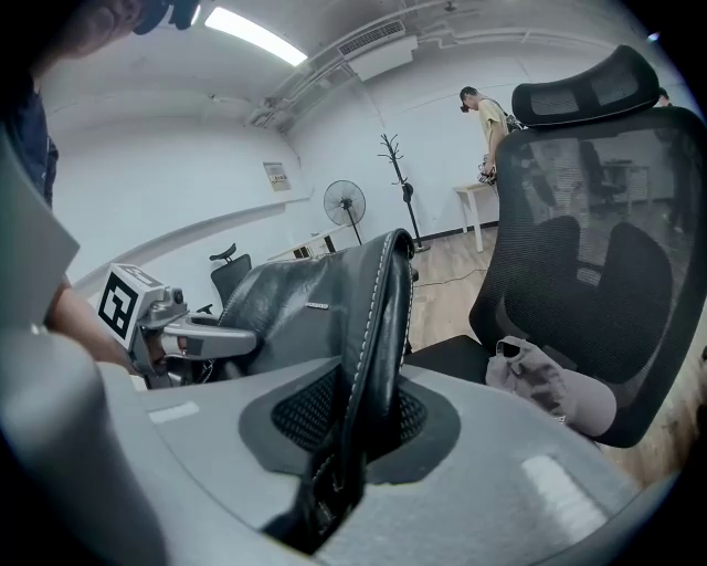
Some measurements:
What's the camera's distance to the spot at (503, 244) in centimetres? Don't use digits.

Thirty centimetres.

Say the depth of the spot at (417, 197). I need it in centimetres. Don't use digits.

Two hundred forty centimetres.

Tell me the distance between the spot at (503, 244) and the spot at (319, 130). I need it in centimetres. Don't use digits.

Three hundred forty-nine centimetres.

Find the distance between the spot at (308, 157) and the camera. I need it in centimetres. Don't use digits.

Two hundred seventy-four centimetres.

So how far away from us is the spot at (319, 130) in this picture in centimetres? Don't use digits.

Two hundred forty-one centimetres.

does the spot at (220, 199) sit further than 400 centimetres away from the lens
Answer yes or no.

No.

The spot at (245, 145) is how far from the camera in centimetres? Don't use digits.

One hundred ninety-four centimetres.

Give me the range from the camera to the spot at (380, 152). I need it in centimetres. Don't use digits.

Two hundred twenty-seven centimetres.

